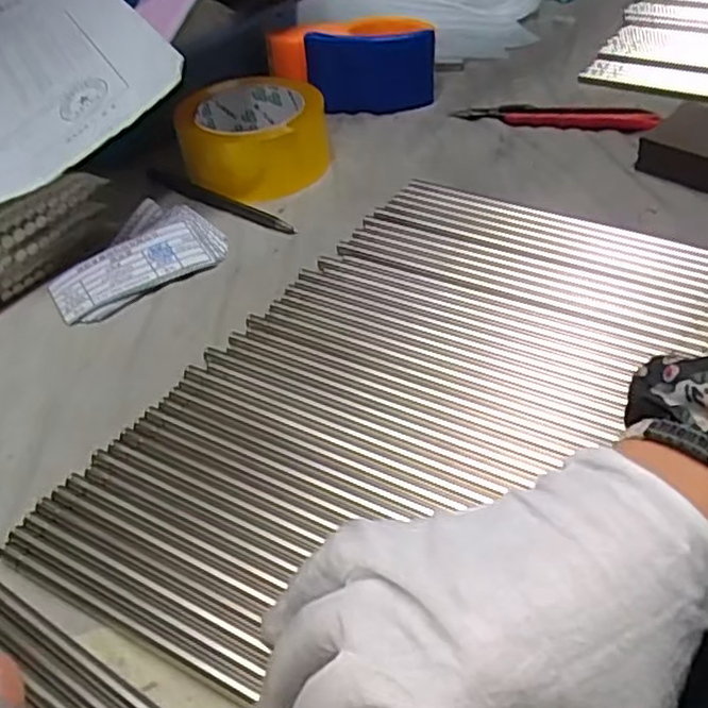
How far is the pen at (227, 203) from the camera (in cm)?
49.1
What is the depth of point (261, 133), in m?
0.497
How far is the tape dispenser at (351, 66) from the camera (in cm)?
58.2
